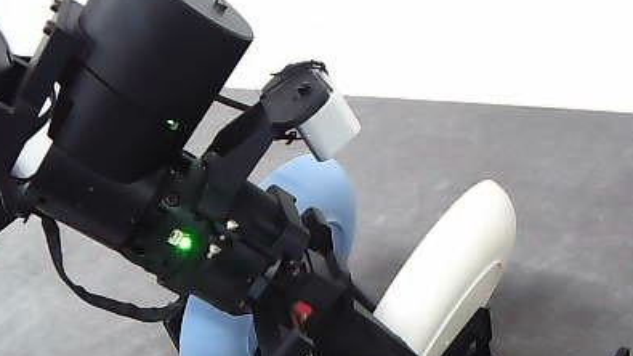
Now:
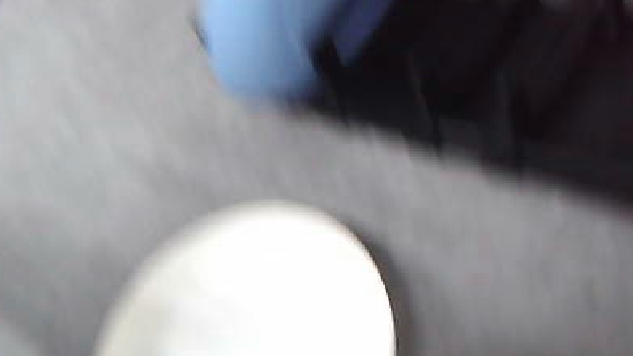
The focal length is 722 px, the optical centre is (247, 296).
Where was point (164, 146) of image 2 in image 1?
out of view
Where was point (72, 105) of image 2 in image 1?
out of view
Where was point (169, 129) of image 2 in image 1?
out of view
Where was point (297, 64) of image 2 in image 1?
out of view
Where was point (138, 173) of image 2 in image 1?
out of view
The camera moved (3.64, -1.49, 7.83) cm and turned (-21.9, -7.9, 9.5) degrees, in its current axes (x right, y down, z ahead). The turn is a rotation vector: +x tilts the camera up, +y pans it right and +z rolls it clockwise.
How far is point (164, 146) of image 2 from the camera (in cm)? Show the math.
In image 1: out of view, so can't triangulate
Depth ~ 57.4 cm
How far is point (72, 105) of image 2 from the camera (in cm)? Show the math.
In image 1: out of view, so can't triangulate
Depth ~ 66.3 cm
